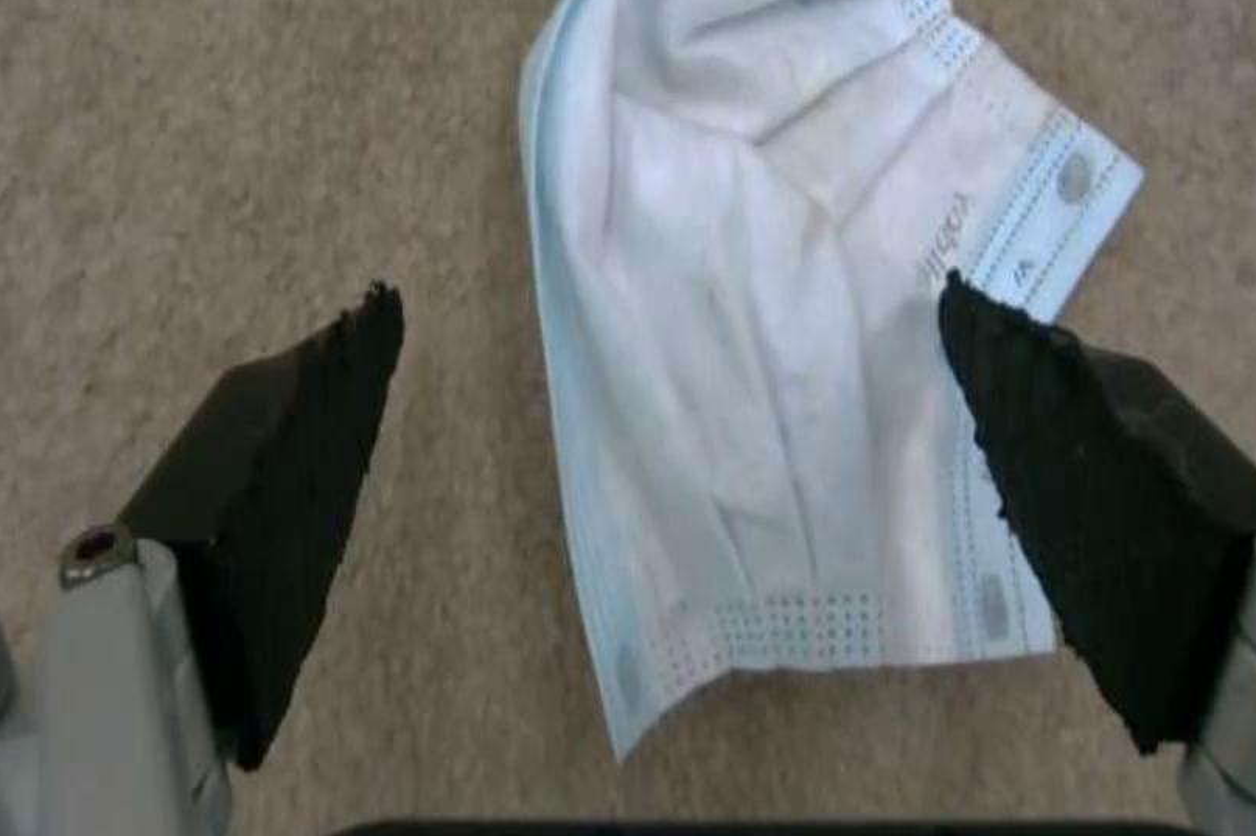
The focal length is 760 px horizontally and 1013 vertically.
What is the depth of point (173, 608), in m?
0.072
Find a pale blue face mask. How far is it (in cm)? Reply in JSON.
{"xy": [774, 139], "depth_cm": 14.0}
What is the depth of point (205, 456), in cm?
8.6
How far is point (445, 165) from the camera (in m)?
0.142
